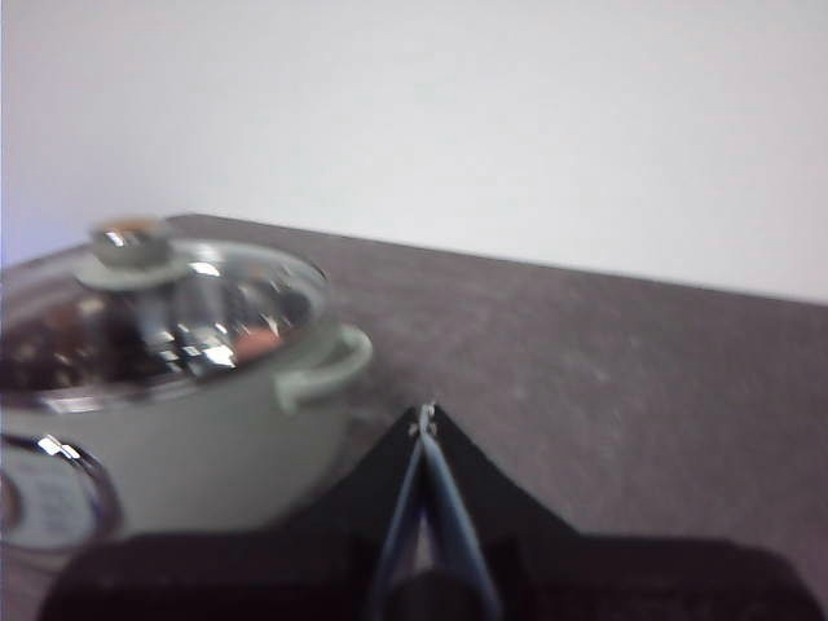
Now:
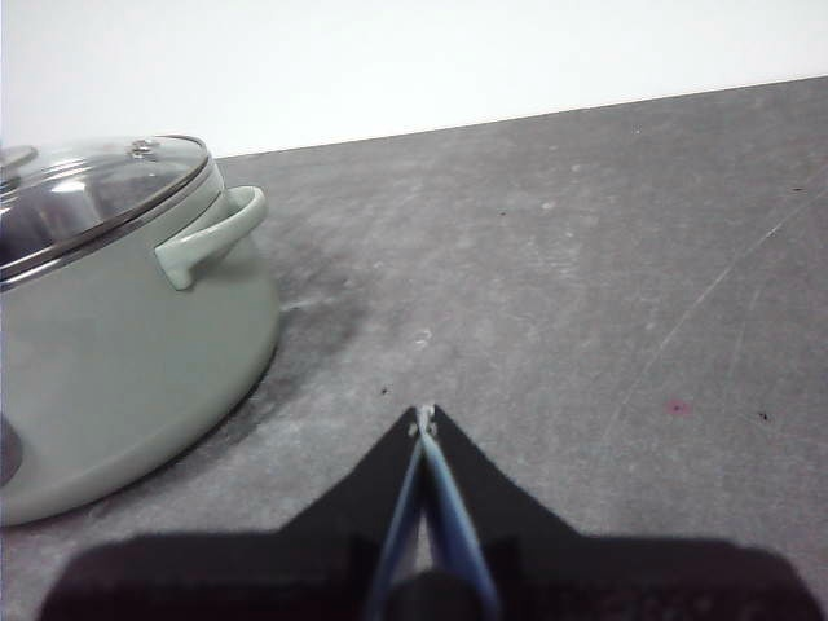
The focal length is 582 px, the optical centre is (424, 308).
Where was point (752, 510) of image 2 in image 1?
out of view
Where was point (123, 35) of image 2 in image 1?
[259, 111]
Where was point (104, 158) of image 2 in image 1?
[239, 263]
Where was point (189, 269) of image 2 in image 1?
[300, 404]
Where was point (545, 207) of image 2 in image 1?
[598, 377]
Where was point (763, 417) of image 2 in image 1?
out of view
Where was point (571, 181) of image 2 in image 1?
[627, 356]
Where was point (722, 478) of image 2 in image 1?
out of view
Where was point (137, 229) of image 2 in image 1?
[265, 364]
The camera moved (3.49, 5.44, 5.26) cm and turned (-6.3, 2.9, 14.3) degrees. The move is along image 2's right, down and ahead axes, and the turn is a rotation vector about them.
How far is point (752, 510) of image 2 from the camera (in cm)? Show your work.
Match in image 1: out of view, so can't triangulate
Depth by eye: about 23.1 cm
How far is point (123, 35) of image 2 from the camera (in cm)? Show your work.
Match in image 1: (259, 111)
Lens distortion: small
Corrected for the turn = (259, 111) rotated by (6.3, -2.9, -14.3) degrees = (165, 87)
Disparity in y = 87 - 35 = 52 px
Pixels from centre = 87 - 308 = -221 px
Depth = (focal length * move down - pixels from centre * move ahead) / disparity = (582 * 5.44 - (-221) * 5.26) / 52 = (3166.08 - (-1162.46)) / 52 = 4328.54 / 52 = 83.2 cm
